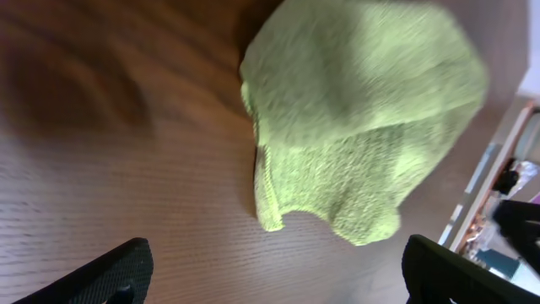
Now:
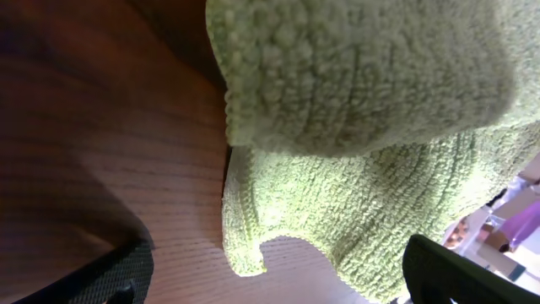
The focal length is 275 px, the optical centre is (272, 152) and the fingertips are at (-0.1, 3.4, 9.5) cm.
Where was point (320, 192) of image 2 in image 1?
[314, 176]
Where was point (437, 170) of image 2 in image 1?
[377, 151]
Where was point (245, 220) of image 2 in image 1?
[268, 192]
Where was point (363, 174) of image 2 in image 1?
[337, 160]
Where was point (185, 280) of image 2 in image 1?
[235, 238]
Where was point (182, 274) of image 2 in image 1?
[233, 233]
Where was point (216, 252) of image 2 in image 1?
[252, 220]
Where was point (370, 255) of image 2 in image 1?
[349, 211]
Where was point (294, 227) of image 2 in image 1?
[302, 203]
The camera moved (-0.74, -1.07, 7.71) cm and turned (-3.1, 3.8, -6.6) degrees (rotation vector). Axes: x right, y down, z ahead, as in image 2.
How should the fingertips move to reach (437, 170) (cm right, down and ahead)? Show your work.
Same point in image 1: (377, 151)
Lens distortion: small
Without the rotation = (377, 151) rotated by (3.1, -3.8, 6.6) degrees = (357, 147)
Disparity in x = 357 - 437 = -80 px
Pixels from centre = 357 - 272 = 85 px
Depth = (focal length · move right - pixels from centre · move ahead) / disparity = (275 · (-0.74) - 85 · 7.71) / (-80) = (-203.5 - 655.35) / (-80) = -858.85 / (-80) = 10.7 cm
Right of the camera = (x - centre x) · depth / focal length = (437 - 272) · 10.7 / 275 = 6.4 cm
Down from the camera = (y - centre y) · depth / focal length = (170 - 152) · 10.7 / 275 = 0.7 cm
From the fingertips = (right, down, depth) - fingertips = (6.4, 0.7, 10.7) - (-0.1, 3.4, 9.5) = (6.5, -2.7, 1.2) cm
If I closed now, would that point be between the fingertips? no
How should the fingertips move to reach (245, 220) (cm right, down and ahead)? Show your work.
Same point in image 1: (268, 192)
Lens distortion: small
Without the rotation = (268, 192) rotated by (3.1, -3.8, 6.6) degrees = (246, 175)
Disparity in y = 175 - 220 = -45 px
Pixels from centre = 175 - 152 = 23 px
Depth = (focal length · move down - pixels from centre · move ahead) / disparity = (275 · (-1.07) - 23 · 7.71) / (-45) = (-294.25 - 177.33) / (-45) = -471.58 / (-45) = 10.5 cm
Right of the camera = (x - centre x) · depth / focal length = (245 - 272) · 10.5 / 275 = -1.0 cm
Down from the camera = (y - centre y) · depth / focal length = (220 - 152) · 10.5 / 275 = 2.6 cm
From the fingertips = (right, down, depth) - fingertips = (-1.0, 2.6, 10.5) - (-0.1, 3.4, 9.5) = (-0.9, -0.8, 1.0) cm
If I closed now, would that point be between the fingertips? maybe
